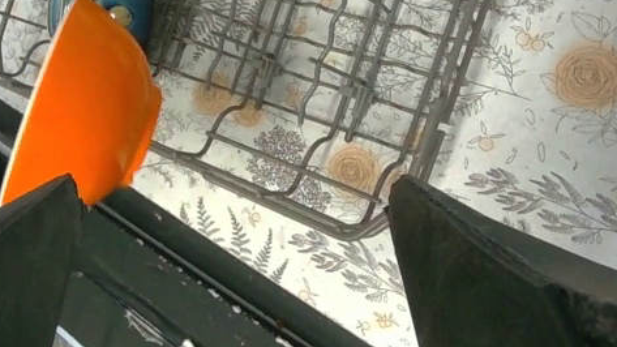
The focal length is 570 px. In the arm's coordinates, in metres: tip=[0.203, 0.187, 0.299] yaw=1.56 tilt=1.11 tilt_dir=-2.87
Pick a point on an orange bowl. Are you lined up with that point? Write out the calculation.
Orange bowl: pixel (90, 118)
Going straight down, the gripper lands at: (442, 197)
Offset right in the picture ~ -0.099 m
Offset up in the picture ~ 0.033 m
Picture right, in the arm's axes = (cos(yaw), sin(yaw)) = (cos(1.56), sin(1.56)) = (0.011, 1.000)
Picture up, in the arm's axes = (-sin(yaw), cos(yaw)) = (-1.000, 0.011)
Move = offset right * picture right + offset up * picture up = -0.099 * (0.011, 1.000) + 0.033 * (-1.000, 0.011) = (-0.034, -0.099) m
Target = tip + move = (0.203, 0.187) + (-0.034, -0.099) = (0.169, 0.088) m
Length of the move = sqrt((-0.034)**2 + (-0.099)**2) = 0.105 m
Lined up (within 0.02 m)? 0.105 >= 0.02, so no
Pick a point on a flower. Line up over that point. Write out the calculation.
Flower: pixel (590, 75)
Going straight down, the gripper lands at: (442, 197)
Offset right in the picture ~ 0.098 m
Offset up in the picture ~ 0.078 m
Picture right, in the arm's axes = (cos(yaw), sin(yaw)) = (cos(1.56), sin(1.56)) = (0.011, 1.000)
Picture up, in the arm's axes = (-sin(yaw), cos(yaw)) = (-1.000, 0.011)
Move = offset right * picture right + offset up * picture up = 0.098 * (0.011, 1.000) + 0.078 * (-1.000, 0.011) = (-0.077, 0.099) m
Target = tip + move = (0.203, 0.187) + (-0.077, 0.099) = (0.126, 0.286) m
Length of the move = sqrt((-0.077)**2 + 0.099**2) = 0.125 m
Lined up before moving (within 0.02 m)? 0.125 >= 0.02, so no
